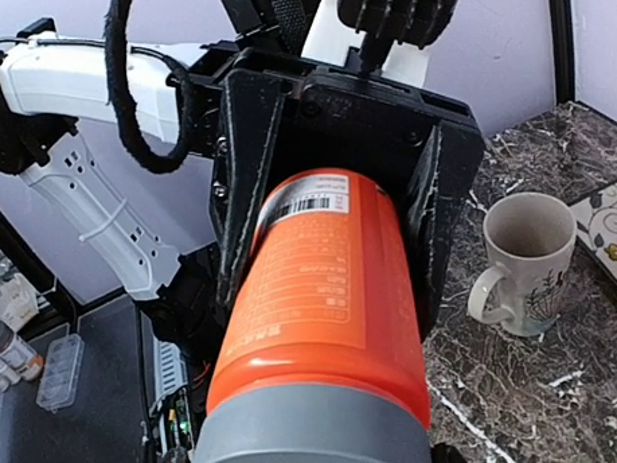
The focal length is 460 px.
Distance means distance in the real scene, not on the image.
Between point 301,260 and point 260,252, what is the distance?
0.018 metres

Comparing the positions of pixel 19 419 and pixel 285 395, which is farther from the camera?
pixel 19 419

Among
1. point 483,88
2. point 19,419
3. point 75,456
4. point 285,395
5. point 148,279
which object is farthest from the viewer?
point 483,88

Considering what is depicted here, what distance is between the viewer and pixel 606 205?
53.4cm

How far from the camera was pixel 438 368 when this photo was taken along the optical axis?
473 mm

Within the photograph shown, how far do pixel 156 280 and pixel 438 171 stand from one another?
39.6cm

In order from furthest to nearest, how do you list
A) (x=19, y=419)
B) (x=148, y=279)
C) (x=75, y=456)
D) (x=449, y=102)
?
(x=19, y=419)
(x=75, y=456)
(x=148, y=279)
(x=449, y=102)

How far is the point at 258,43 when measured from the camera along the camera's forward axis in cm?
23.9

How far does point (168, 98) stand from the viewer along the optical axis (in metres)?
0.274

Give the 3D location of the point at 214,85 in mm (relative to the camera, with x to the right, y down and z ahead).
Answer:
(-55, -86, 258)

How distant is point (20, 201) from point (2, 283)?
304 mm

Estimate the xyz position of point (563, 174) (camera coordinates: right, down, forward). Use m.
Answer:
(0.386, -0.087, 0.620)

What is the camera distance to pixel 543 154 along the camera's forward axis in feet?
2.188

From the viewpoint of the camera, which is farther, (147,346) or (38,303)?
(38,303)

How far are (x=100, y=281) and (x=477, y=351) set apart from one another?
0.613 meters

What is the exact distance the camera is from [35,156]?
0.374m

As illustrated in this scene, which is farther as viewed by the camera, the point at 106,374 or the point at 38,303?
the point at 38,303

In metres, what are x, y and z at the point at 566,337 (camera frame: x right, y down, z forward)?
(0.284, 0.115, 0.443)

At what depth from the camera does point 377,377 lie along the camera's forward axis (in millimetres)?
84

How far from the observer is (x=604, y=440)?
1.138 feet

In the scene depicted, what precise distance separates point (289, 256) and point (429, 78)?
2.205 ft

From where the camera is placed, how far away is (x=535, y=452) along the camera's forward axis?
0.368 m

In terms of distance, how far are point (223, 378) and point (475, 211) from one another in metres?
0.596
